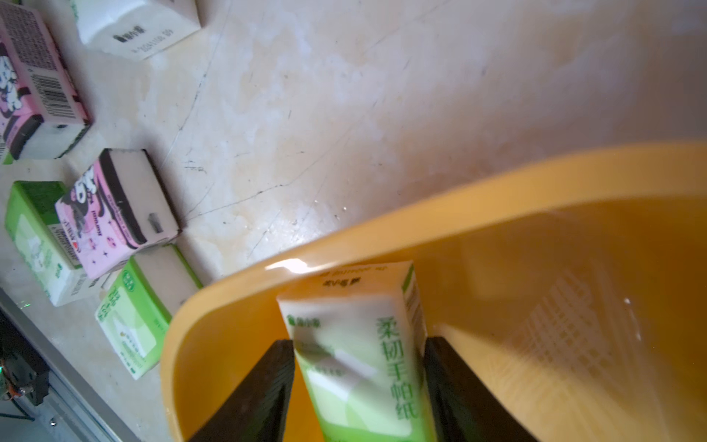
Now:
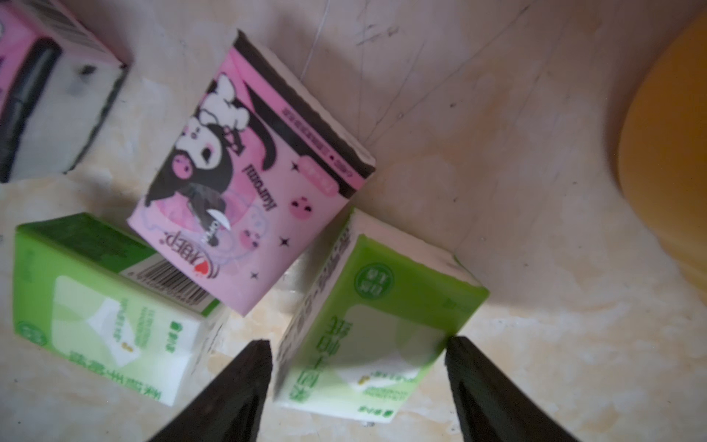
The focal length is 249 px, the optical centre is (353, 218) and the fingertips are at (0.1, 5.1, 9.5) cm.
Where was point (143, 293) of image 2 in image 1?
[52, 242]
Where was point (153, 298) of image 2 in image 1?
[55, 247]
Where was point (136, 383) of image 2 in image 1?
[42, 284]
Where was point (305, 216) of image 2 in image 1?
[113, 247]
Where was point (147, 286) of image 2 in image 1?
[57, 238]
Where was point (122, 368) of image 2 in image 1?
[37, 272]
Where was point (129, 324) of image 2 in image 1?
[42, 253]
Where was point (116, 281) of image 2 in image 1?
[43, 229]
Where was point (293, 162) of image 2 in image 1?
[109, 220]
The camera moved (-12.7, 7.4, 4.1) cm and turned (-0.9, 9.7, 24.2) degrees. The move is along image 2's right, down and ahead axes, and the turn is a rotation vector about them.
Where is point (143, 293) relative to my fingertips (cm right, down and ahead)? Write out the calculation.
In image 1: (52, 242)
Lens distortion: small
Corrected for the turn = (52, 242) rotated by (0.9, -9.7, -24.2) degrees = (-26, 406)
Disparity in x = -26 - 143 = -169 px
Pixels from centre = -26 - 353 = -379 px
Depth = (focal length · move right - pixels from centre · move ahead) / disparity = (249 · (-12.7) - (-379) · 4.1) / (-169) = (-3162.3 - (-1553.9)) / (-169) = -1608.4 / (-169) = 9.5 cm
Right of the camera ≈ -8.1 cm
Down from the camera ≈ 2.7 cm
Offset = (right, down, depth) - fingertips = (-8.1, 2.7, 9.5) - (0.1, 5.1, 9.5) = (-8.2, -2.4, 0.0) cm
Between the fingers? no
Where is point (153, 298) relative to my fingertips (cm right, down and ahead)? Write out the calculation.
In image 1: (55, 247)
Lens distortion: small
Corrected for the turn = (55, 247) rotated by (0.9, -9.7, -24.2) degrees = (-19, 410)
Disparity in x = -19 - 153 = -172 px
Pixels from centre = -19 - 353 = -372 px
Depth = (focal length · move right - pixels from centre · move ahead) / disparity = (249 · (-12.7) - (-372) · 4.1) / (-172) = (-3162.3 - (-1525.2)) / (-172) = -1637.1 / (-172) = 9.5 cm
Right of the camera ≈ -7.7 cm
Down from the camera ≈ 2.8 cm
Offset = (right, down, depth) - fingertips = (-7.7, 2.8, 9.5) - (0.1, 5.1, 9.5) = (-7.8, -2.3, 0.0) cm
Between the fingers? no
